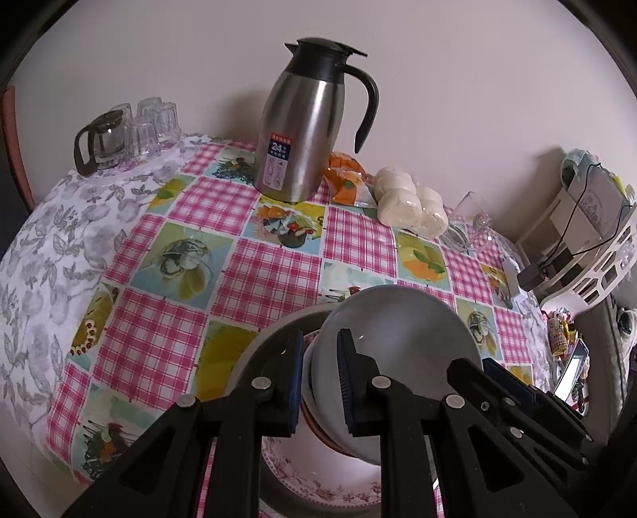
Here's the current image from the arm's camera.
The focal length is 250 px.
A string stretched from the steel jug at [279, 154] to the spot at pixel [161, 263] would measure 230 mm.
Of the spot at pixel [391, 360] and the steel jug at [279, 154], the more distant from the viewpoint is the steel jug at [279, 154].
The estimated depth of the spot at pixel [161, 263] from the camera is 273 mm.
